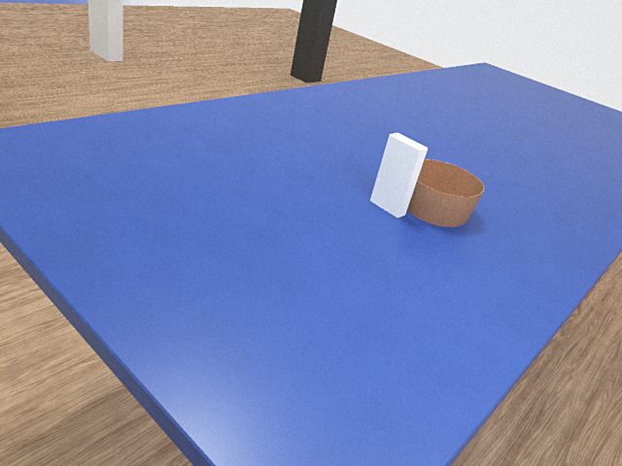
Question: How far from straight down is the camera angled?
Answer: approx. 58°

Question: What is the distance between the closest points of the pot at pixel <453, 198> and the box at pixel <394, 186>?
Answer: approx. 0.8 cm

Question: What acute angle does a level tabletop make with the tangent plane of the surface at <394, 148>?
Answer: approx. 90°

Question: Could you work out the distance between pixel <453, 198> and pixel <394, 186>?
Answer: approx. 9.5 cm

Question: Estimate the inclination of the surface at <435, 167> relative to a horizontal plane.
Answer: approx. 87°

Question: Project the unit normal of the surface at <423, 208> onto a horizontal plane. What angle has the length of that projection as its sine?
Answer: approx. 82°

